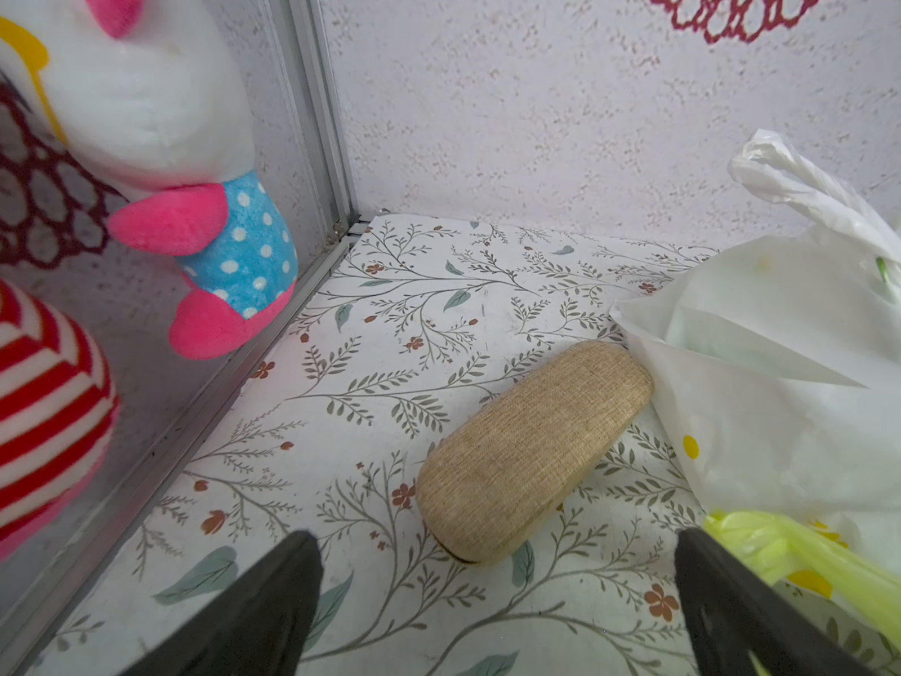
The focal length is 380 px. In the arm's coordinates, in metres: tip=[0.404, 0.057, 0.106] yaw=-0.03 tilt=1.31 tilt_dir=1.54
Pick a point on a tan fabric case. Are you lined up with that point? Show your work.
Tan fabric case: at (533, 450)
Where the gripper would land if it went straight down: (502, 641)
Error right in the picture: about 0.013 m
Error up in the picture: about 0.063 m
Picture right, in the arm's axes = (cos(yaw), sin(yaw)) = (cos(-0.03), sin(-0.03)) = (1.000, -0.030)
Picture up, in the arm's axes = (-sin(yaw), cos(yaw)) = (0.030, 1.000)
Move = error right * picture right + error up * picture up = 0.013 * (1.000, -0.030) + 0.063 * (0.030, 1.000) = (0.015, 0.063) m
New position = tip + move = (0.404, 0.057) + (0.015, 0.063) = (0.419, 0.120) m
Length of the move = sqrt(0.015^2 + 0.063^2) = 0.065 m
Lined up (within 0.02 m)? 0.065 >= 0.02, so no
